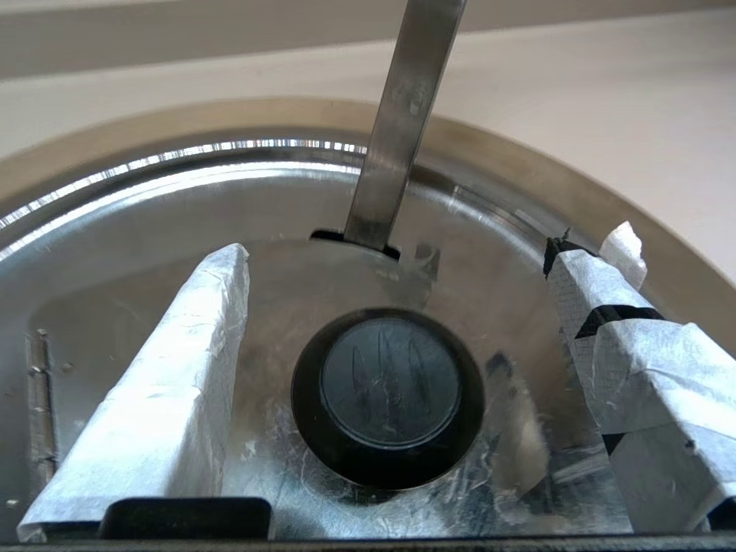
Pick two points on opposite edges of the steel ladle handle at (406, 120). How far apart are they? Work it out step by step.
Actual span ≈ 1.5 cm
Opposite edges: (377, 111), (426, 126)
Apparent span = sqrt((426 - 377)^2 + (126 - 111)^2) = 51 px
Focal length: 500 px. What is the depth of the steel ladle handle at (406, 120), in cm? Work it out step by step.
Distance from the camera = focal length * actual span / apparent span = 500 * 1.5 / 51 = 14.7 cm
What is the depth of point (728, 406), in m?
0.070
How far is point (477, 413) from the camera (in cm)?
10.7
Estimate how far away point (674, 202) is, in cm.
18.0
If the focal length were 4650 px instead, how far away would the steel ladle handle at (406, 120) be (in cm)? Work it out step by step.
Distance from the camera = focal length * actual span / apparent span = 4650 * 1.5 / 51 = 136.8 cm
